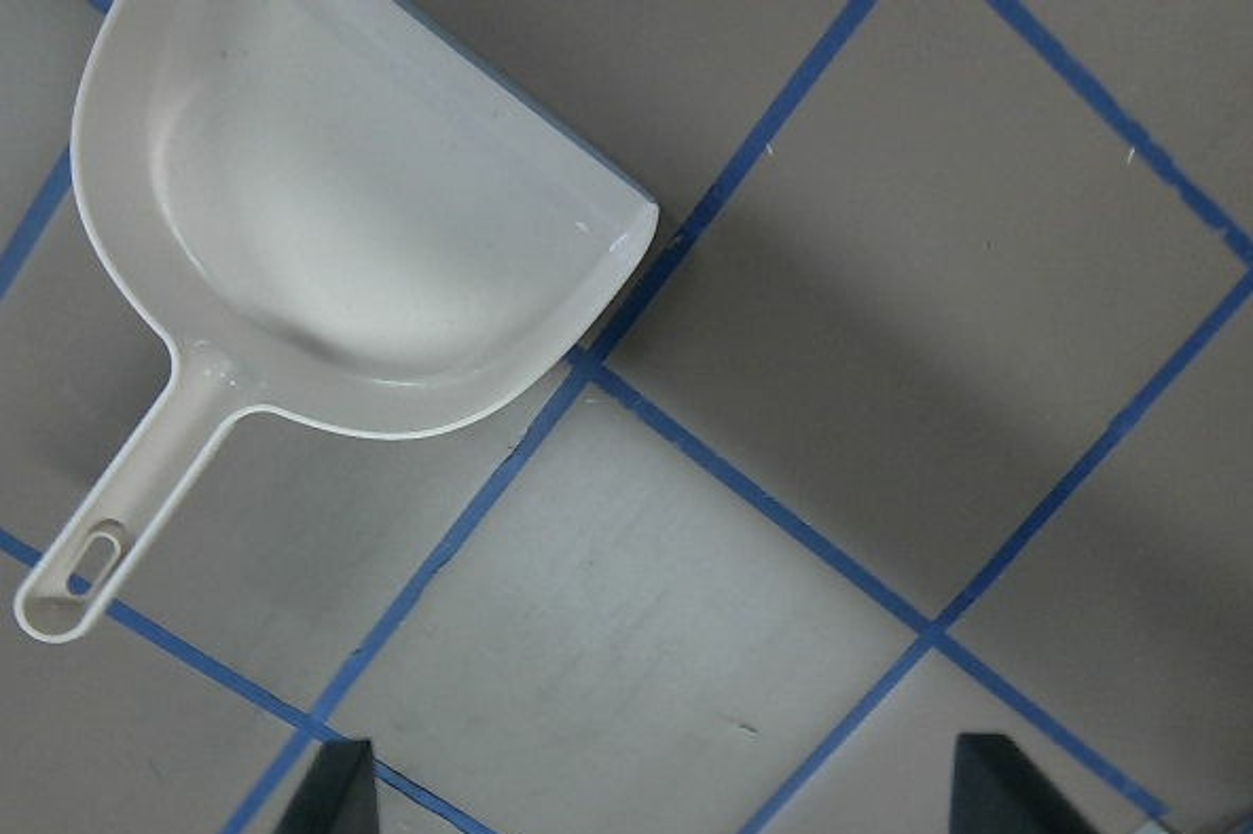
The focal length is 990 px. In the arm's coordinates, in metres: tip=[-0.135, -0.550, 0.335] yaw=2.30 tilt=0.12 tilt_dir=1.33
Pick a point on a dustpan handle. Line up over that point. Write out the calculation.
Dustpan handle: at (102, 540)
Going straight down, the gripper lands at: (584, 380)
Error right in the picture ~ -0.235 m
Error up in the picture ~ -0.070 m
Picture right, in the arm's axes = (cos(yaw), sin(yaw)) = (cos(2.30), sin(2.30)) = (-0.666, 0.746)
Picture up, in the arm's axes = (-sin(yaw), cos(yaw)) = (-0.746, -0.666)
Move = error right * picture right + error up * picture up = -0.235 * (-0.666, 0.746) + (-0.070) * (-0.746, -0.666) = (0.209, -0.129) m
New position = tip + move = (-0.135, -0.550) + (0.209, -0.129) = (0.074, -0.679) m
Distance to move = sqrt(0.209**2 + (-0.129)**2) = 0.246 m
Lined up already (within 0.02 m)? 0.246 >= 0.02, so no
